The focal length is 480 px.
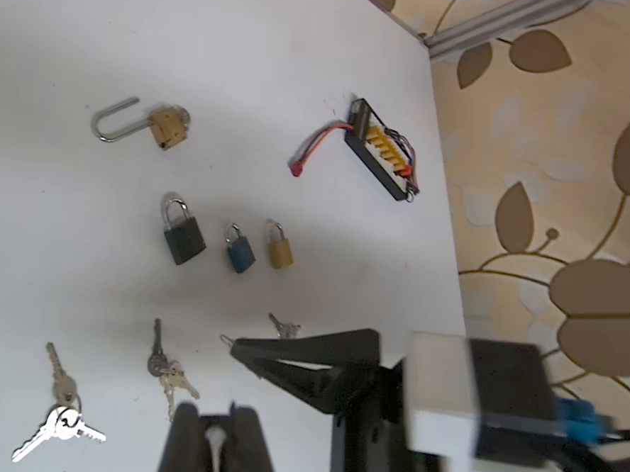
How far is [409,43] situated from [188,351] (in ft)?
2.166

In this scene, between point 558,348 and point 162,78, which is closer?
point 162,78

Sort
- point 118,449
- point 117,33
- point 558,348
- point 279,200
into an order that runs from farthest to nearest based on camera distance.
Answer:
point 558,348 → point 279,200 → point 117,33 → point 118,449

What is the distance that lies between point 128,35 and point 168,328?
235 mm

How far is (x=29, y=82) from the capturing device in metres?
0.298

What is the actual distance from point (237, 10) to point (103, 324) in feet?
1.115

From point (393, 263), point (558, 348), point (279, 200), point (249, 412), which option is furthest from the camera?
point (558, 348)

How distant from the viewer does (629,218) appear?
78.8 cm

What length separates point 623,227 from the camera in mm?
792

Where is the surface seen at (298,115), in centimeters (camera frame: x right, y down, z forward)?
(-2.2, -13.4, 55.5)

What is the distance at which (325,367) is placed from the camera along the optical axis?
269 millimetres

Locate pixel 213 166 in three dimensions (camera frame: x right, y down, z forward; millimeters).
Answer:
(-97, -61, 436)

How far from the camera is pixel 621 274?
79.0 centimetres

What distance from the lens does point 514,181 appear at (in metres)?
0.880

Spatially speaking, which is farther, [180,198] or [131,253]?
[180,198]

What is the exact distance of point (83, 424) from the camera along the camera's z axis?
1.026ft

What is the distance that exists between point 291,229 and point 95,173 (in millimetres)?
233

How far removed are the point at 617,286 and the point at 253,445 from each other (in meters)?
0.825

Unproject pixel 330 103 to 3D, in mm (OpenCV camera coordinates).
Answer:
(16, -162, 614)

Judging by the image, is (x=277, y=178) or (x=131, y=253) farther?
(x=277, y=178)

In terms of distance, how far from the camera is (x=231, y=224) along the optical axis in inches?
17.54

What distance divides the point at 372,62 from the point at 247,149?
0.335 meters

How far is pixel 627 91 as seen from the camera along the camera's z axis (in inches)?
31.49
